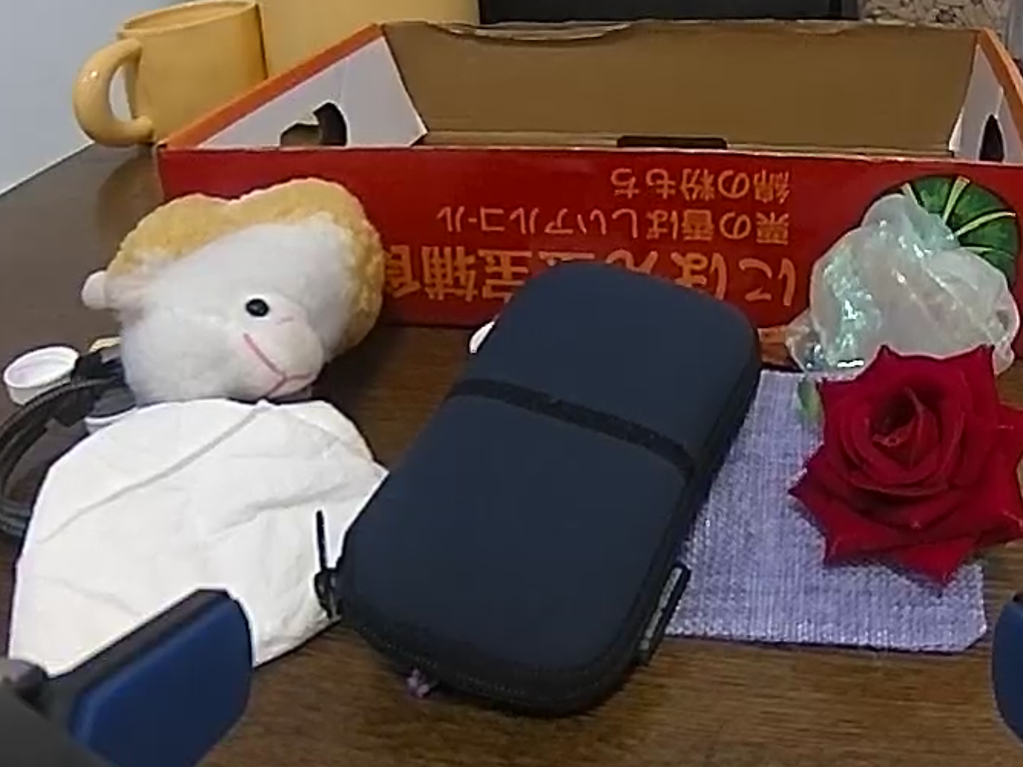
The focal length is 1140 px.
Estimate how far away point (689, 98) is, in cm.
59.2
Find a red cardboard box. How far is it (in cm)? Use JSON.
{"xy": [704, 155], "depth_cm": 36.7}
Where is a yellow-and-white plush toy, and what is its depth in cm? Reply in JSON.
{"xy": [244, 293], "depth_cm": 31.0}
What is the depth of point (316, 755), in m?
0.234
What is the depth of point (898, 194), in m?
0.344
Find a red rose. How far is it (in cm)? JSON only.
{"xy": [910, 480], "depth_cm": 25.2}
